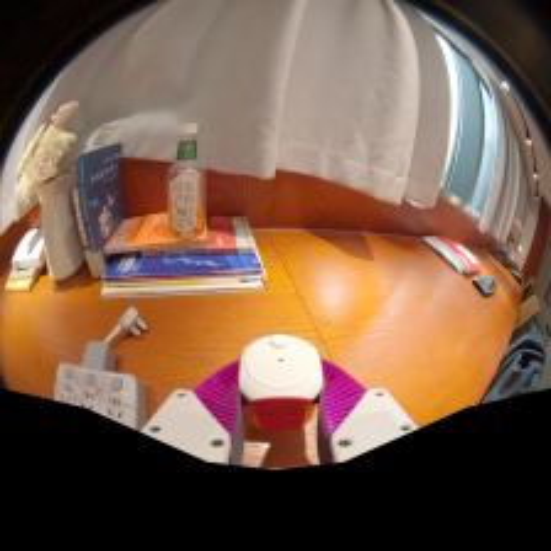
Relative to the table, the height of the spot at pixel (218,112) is 280 millimetres.
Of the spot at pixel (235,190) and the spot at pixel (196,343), the spot at pixel (235,190) is higher.
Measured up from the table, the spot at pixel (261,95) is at 311 millimetres.
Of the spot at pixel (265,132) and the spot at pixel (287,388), the spot at pixel (265,132) is higher.
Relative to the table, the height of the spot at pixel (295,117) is 293 millimetres.
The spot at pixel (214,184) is 116 millimetres above the table.
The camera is 240 millimetres above the table.
